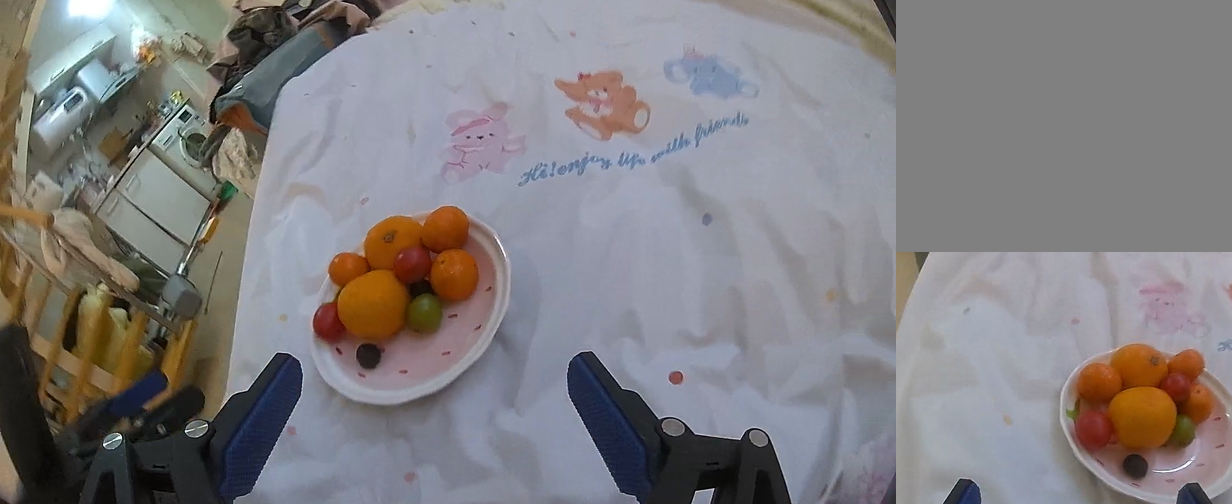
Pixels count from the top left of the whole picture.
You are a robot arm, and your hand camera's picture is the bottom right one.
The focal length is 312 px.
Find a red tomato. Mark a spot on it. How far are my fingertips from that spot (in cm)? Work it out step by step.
Where the fingertips would meet: pixel (1077, 485), depth ≈ 13.1 cm
Red tomato: pixel (1092, 427), depth ≈ 26.4 cm
Forward = object depth - fingertip depth = 26.4 - 13.1 = 13.3 cm
Right of the fingertips ≈ 1.2 cm
Down from the fingertips ≈ -1.5 cm
Straight-line distance = sqrt(forward^2 + right^2 + down^2) = sqrt(13.3^2 + 1.2^2 + (-1.5)^2) = 13.4 cm
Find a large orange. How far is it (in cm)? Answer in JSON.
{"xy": [1143, 418], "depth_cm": 26.2}
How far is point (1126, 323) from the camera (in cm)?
40.2
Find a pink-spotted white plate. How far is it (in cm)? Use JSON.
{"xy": [1222, 469], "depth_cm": 27.1}
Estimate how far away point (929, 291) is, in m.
0.372
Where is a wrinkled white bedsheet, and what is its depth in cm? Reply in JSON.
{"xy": [1076, 282], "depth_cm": 44.6}
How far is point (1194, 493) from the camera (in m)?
0.099
